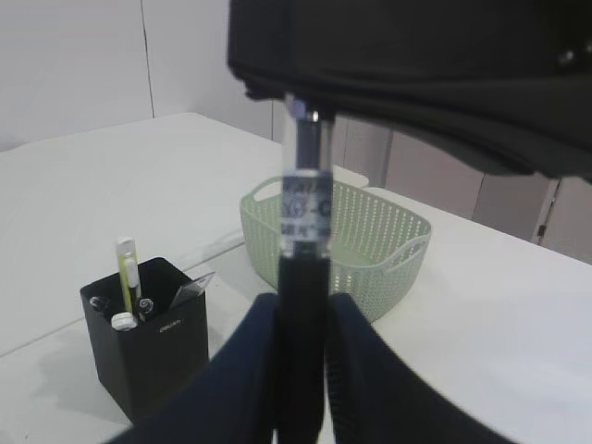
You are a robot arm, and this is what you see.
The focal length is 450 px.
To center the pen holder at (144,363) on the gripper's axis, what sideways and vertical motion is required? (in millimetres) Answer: 120 millimetres to the left, 165 millimetres down
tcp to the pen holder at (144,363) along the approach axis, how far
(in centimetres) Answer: 18.2 centimetres
